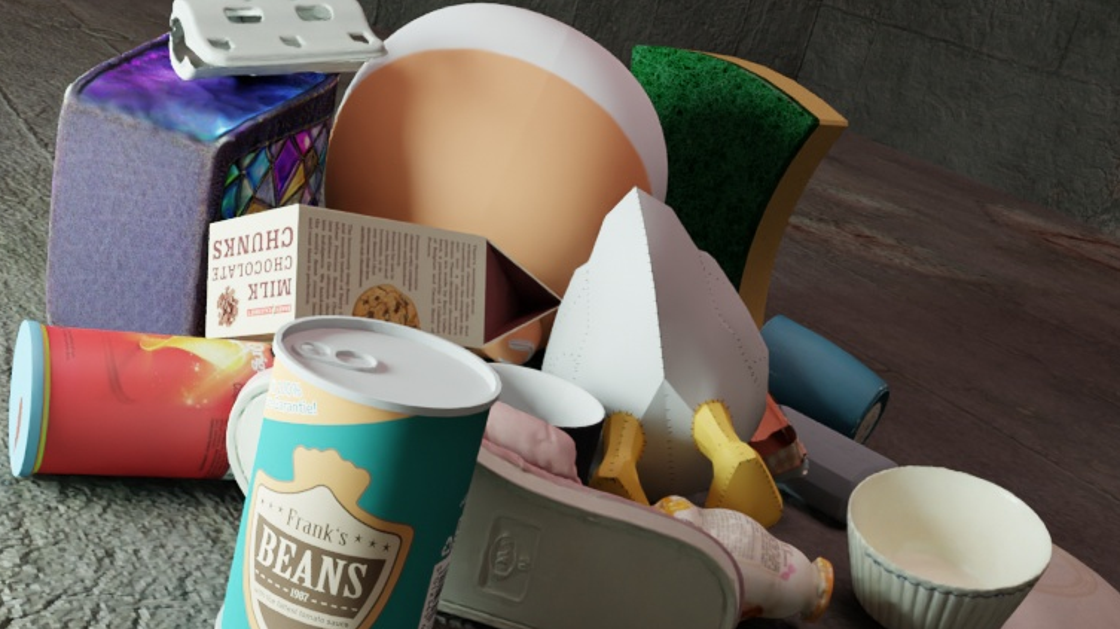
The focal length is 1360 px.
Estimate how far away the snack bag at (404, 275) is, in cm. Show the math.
Opposite edges: (207, 266), (559, 298)
Actual size ~ 22.0 cm
Size in pixels = sqrt((559 - 207)**2 + (298 - 266)**2) = 353 px
Distance from the camera = focal length * actual size / size in pixels = 1360 * 22.0 / 353 = 84.8 cm
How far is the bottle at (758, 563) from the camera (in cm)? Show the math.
Opposite edges: (652, 505), (829, 604)
Actual size ~ 11.1 cm
Size in pixels = sqrt((829 - 652)**2 + (604 - 505)**2) = 203 px
Distance from the camera = focal length * actual size / size in pixels = 1360 * 11.1 / 203 = 74.4 cm
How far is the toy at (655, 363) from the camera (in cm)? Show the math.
Opposite edges: (588, 256), (748, 452)
Actual size ~ 16.2 cm
Size in pixels = sqrt((748 - 588)**2 + (452 - 256)**2) = 253 px
Distance from the camera = focal length * actual size / size in pixels = 1360 * 16.2 / 253 = 87.1 cm
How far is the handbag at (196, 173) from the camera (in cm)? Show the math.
Opposite edges: (165, 36), (165, 333)
Actual size ~ 20.3 cm
Size in pixels = 333 - 36 = 297 px
Distance from the camera = focal length * actual size / size in pixels = 1360 * 20.3 / 297 = 93.0 cm
